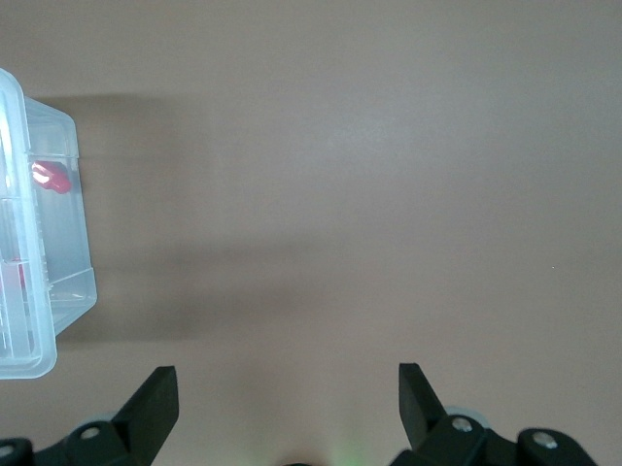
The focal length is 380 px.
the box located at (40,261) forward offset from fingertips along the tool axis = 12 in
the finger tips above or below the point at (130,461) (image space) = above
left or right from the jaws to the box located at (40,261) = left
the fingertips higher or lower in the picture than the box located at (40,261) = lower
